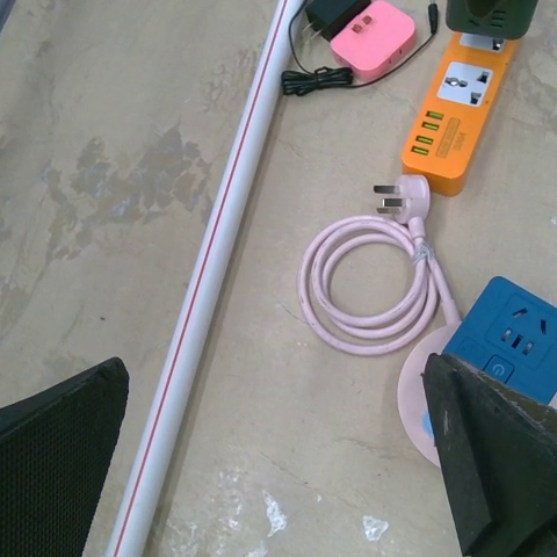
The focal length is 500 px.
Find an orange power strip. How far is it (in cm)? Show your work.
Position in the image: (445, 138)
Opposite edges: (427, 97), (485, 120)
Size in the image = √((485 − 427)² + (120 − 97)²) = 62 px
Real size ≈ 4.7 cm
Distance from the camera = focal length × real size ÷ size in the image = 500 × 4.7 ÷ 62 = 37.9 cm
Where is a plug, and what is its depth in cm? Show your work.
Position in the image: (406, 202)
Opposite edges: (402, 175), (402, 223)
Size in the image = 223 − 175 = 48 px
Real size ≈ 3.5 cm
Distance from the camera = focal length × real size ÷ size in the image = 500 × 3.5 ÷ 48 = 36.5 cm
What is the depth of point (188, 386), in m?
0.379
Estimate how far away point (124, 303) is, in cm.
43.0
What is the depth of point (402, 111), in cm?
41.9
